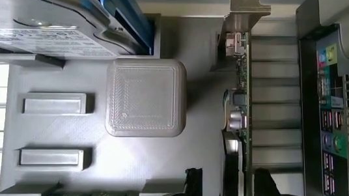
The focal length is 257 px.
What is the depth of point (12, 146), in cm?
22.2
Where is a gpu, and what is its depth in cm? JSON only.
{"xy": [242, 85], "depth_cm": 17.0}
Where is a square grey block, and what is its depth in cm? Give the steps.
Position in the image: (144, 97)
Opposite edges: (106, 98), (186, 98)
Size in pixels = 186 - 106 = 80 px
True size ~ 2.9 cm
Depth = focal length * true size / size in pixels = 257 * 2.9 / 80 = 9.3 cm
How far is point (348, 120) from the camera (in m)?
0.182
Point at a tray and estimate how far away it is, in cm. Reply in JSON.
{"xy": [201, 148], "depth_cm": 22.9}
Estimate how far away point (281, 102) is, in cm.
24.0
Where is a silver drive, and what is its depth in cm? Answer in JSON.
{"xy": [45, 6], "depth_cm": 10.3}
